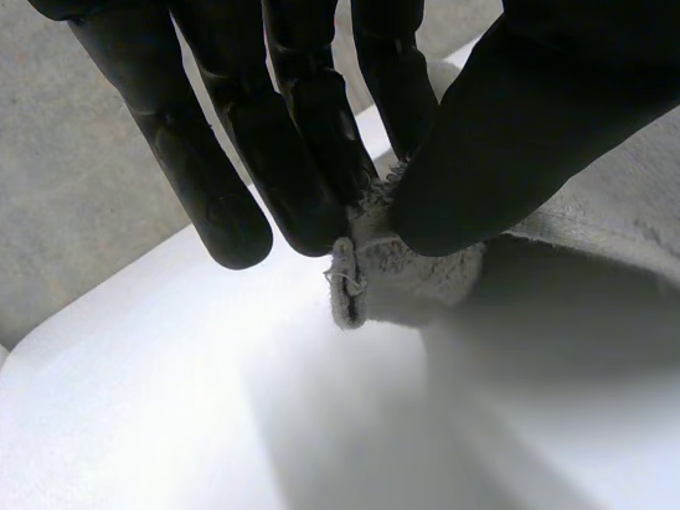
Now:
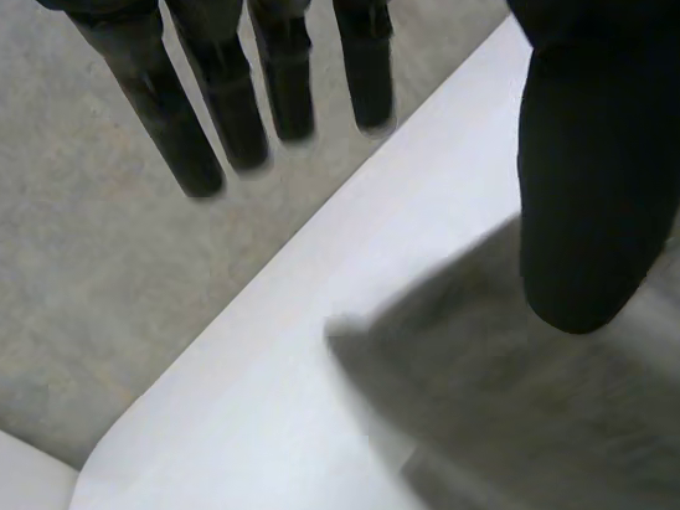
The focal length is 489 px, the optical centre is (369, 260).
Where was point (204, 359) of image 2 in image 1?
[140, 274]
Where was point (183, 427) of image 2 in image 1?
[115, 317]
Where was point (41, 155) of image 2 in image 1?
[35, 78]
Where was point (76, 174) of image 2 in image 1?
[62, 100]
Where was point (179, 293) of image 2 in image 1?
[129, 219]
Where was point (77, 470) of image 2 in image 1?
[8, 351]
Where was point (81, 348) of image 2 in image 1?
[33, 247]
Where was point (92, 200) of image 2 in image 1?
[71, 125]
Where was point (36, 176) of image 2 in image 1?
[27, 94]
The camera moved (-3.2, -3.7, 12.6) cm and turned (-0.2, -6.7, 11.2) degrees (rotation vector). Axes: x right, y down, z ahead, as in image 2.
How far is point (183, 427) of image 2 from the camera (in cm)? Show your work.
Same point in image 1: (115, 317)
Lens distortion: small
Without the rotation = (115, 317) rotated by (0.2, 6.7, -11.2) degrees = (198, 353)
Parallax in y = 353 − 427 = -74 px
Pixels from centre = 353 − 260 = 93 px
Depth = (focal length × move down − pixels from centre × move ahead) / parallax = (489 × (-3.7) − 93 × 12.6) / (-74) = (-1809.3 − 1171.8) / (-74) = -2981.1 / (-74) = 40.3 cm
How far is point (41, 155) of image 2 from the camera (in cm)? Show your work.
Same point in image 1: (35, 78)
Lens distortion: small
Without the rotation = (35, 78) rotated by (0.2, 6.7, -11.2) degrees = (86, 147)
Parallax in x = 86 − 41 = 45 px
Pixels from centre = 86 − 369 = -283 px
Depth = (focal length × move right − pixels from centre × move ahead) / parallax = (489 × (-3.2) − (-283) × 12.6) / 45 = (-1564.8 − (-3565.8)) / 45 = 2001 / 45 = 44.5 cm
